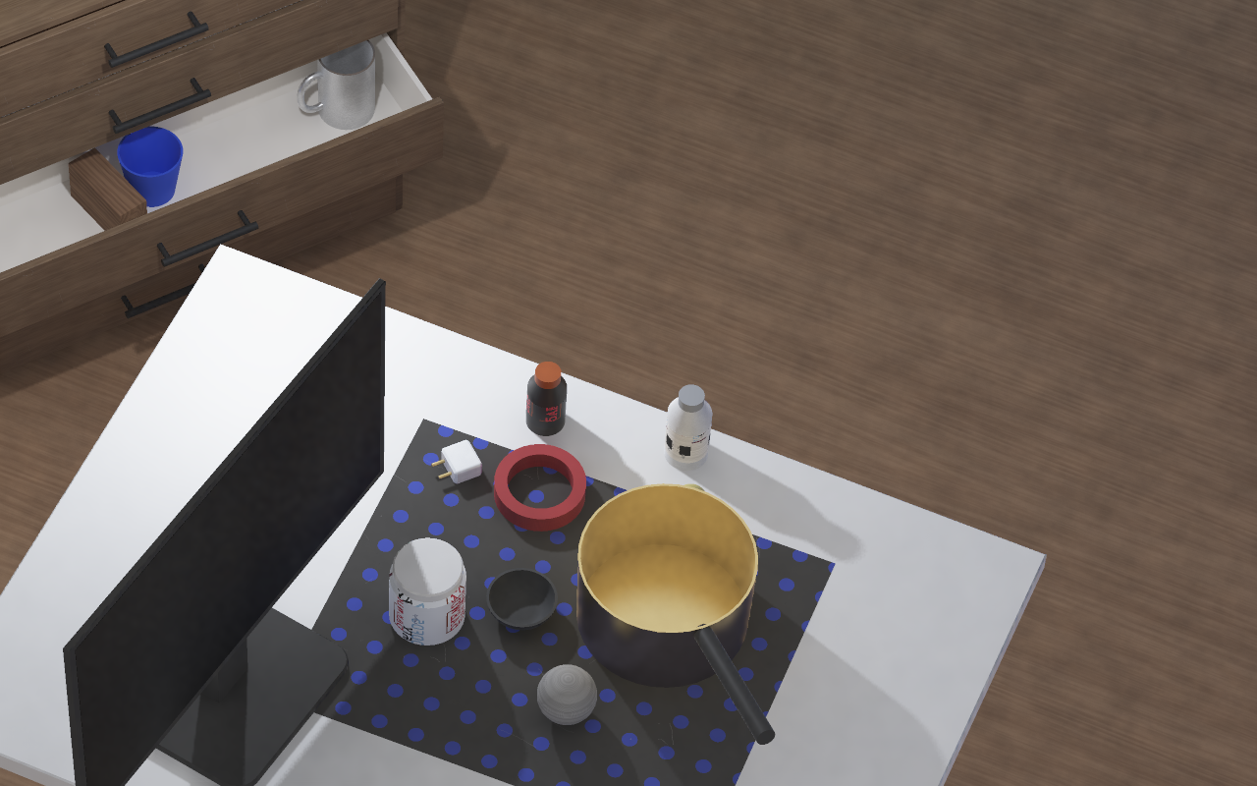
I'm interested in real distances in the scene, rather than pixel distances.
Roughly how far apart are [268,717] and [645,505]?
1.599 ft

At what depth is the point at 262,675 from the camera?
202.27 inches

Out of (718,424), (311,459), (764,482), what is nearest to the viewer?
(311,459)

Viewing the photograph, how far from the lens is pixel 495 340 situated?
21.336 feet

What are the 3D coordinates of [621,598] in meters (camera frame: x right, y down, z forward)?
(-0.008, 0.232, 5.228)

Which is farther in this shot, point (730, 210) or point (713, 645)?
point (730, 210)

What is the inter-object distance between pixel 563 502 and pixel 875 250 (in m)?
1.456

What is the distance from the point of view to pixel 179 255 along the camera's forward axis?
6130mm

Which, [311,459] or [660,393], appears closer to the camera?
[311,459]

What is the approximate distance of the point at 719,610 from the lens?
5225 millimetres

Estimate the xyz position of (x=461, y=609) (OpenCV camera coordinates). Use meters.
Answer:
(-0.186, 0.241, 5.160)

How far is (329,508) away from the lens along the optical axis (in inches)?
200.83

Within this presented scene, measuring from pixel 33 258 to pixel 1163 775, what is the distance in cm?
165.1

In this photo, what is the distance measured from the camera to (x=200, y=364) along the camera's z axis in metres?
5.401

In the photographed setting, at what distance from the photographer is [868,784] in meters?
5.103

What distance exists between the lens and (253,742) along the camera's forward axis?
16.685ft

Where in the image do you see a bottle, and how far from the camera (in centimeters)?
[687,429], 528.0 centimeters

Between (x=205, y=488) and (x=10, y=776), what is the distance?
140.2cm
